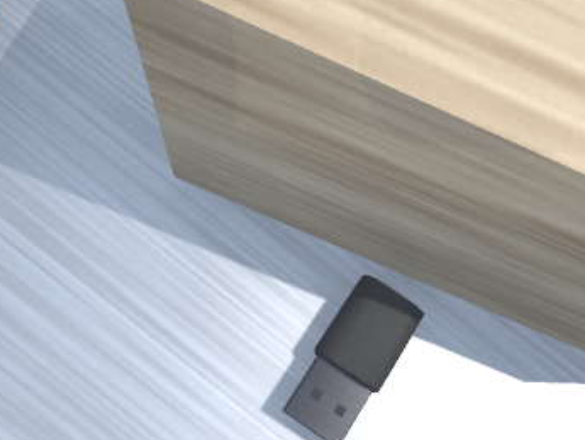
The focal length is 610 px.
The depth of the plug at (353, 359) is one hundred eleven millimetres.
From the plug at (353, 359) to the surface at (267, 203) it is thirty-four millimetres.
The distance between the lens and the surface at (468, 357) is one hundred twenty-two millimetres.
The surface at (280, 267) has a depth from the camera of one hundred twenty-four millimetres.
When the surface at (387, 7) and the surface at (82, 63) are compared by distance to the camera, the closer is the surface at (387, 7).
